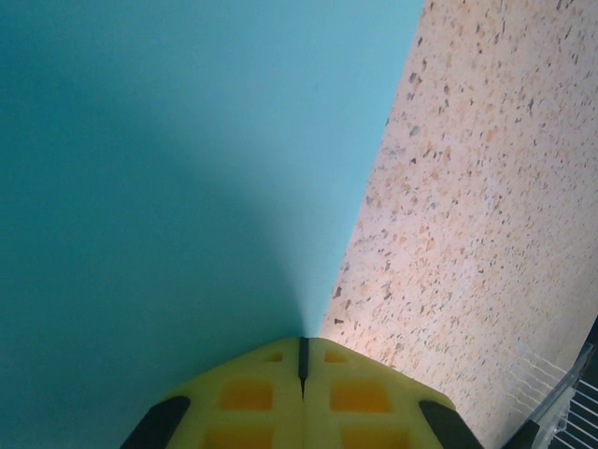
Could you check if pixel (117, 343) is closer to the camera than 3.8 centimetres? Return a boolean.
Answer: False
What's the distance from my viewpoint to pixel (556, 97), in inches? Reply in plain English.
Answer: Pixel (556, 97) is at a depth of 5.6 inches.
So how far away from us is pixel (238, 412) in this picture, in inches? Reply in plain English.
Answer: Pixel (238, 412) lies at roughly 2.3 inches from the camera.
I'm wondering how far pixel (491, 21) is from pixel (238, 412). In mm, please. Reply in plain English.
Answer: The straight-line distance between pixel (238, 412) and pixel (491, 21) is 113 millimetres.
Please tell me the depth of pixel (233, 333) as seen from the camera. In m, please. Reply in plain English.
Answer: The range from the camera to pixel (233, 333) is 0.080 metres.
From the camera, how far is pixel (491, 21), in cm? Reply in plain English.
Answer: Looking through the camera, pixel (491, 21) is about 9.8 centimetres away.
